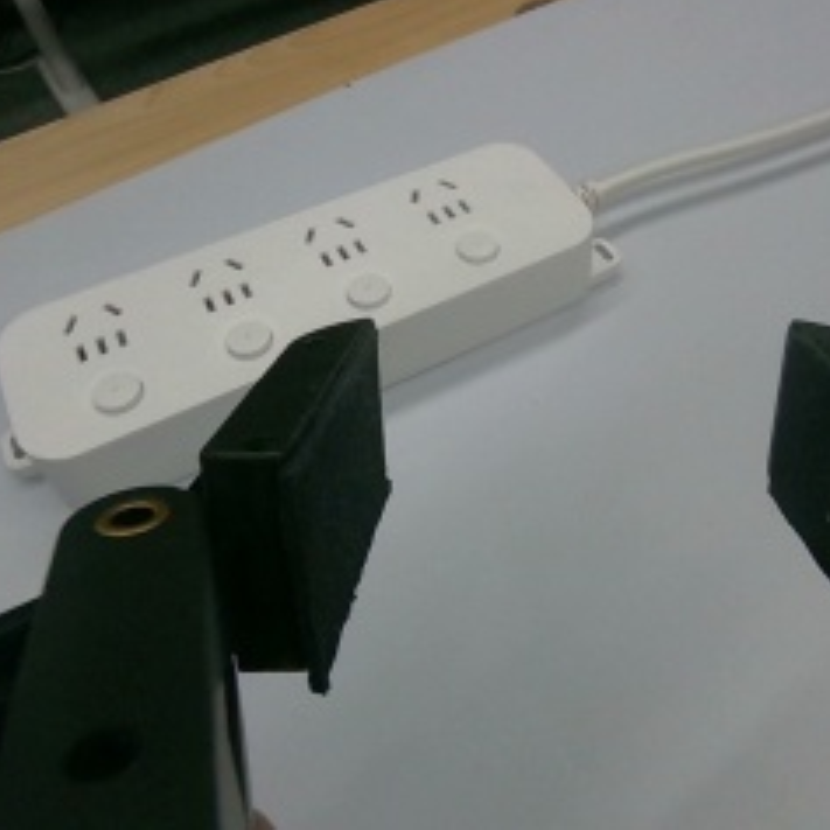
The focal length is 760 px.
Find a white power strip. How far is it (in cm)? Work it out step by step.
Pixel: (292, 306)
Edge pixels: (11, 428), (590, 219)
Size in pixels = sqrt((590 - 11)^2 + (428 - 219)^2) = 616 px
Physical size ≈ 19.8 cm
Distance = focal length * physical size / size in pixels = 760 * 19.8 / 616 = 24.4 cm
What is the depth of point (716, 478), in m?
0.255
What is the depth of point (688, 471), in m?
0.257
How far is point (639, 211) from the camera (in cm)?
33.6
